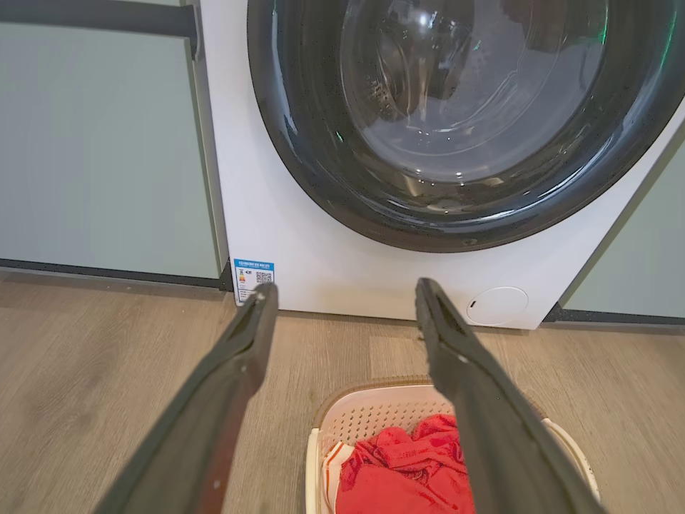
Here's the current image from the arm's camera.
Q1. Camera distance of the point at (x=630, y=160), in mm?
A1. ~411 mm.

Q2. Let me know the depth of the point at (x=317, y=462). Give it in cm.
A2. ~36.2 cm.

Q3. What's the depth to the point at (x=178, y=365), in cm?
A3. ~60.2 cm.

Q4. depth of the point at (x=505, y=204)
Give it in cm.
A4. ~47.4 cm.

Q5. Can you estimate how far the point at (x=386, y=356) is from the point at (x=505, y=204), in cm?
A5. ~34.4 cm.

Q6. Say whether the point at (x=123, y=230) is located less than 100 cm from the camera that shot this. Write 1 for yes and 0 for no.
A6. 1

